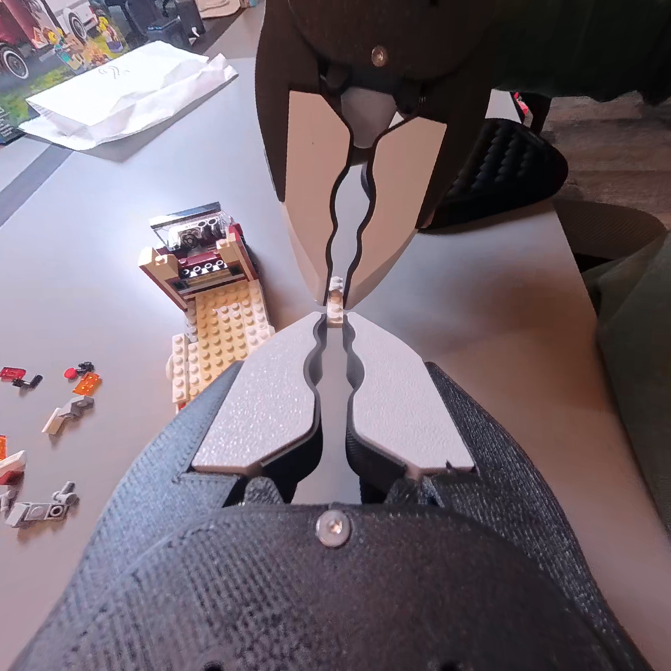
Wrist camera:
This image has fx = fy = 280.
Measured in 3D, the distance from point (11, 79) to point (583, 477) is 75.4 centimeters.
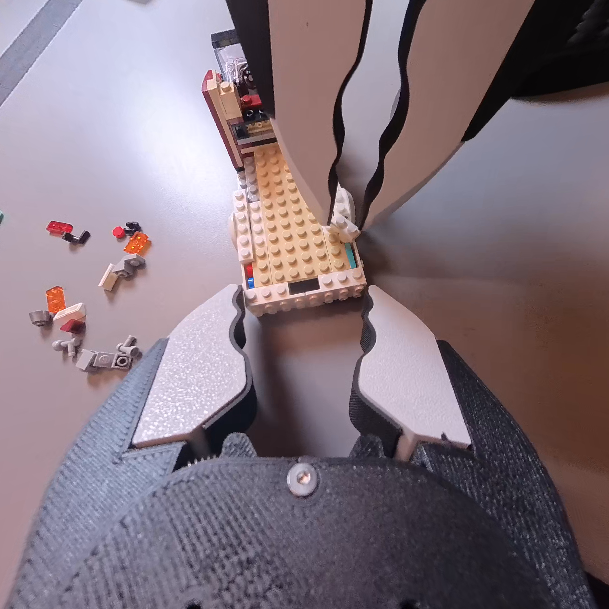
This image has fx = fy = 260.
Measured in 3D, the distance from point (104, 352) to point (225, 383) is 12.6 centimeters.
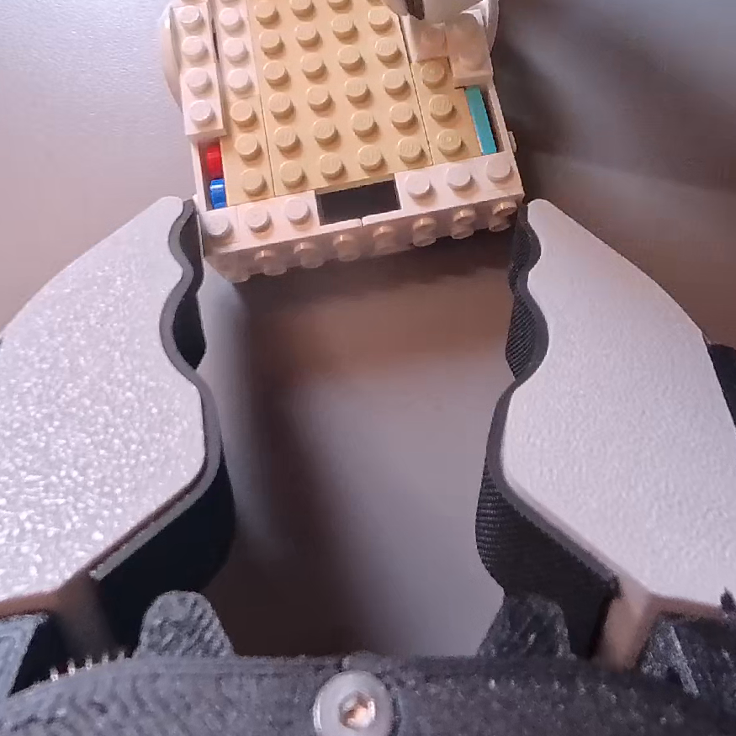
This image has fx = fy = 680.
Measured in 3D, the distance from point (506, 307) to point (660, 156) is 5.0 centimeters.
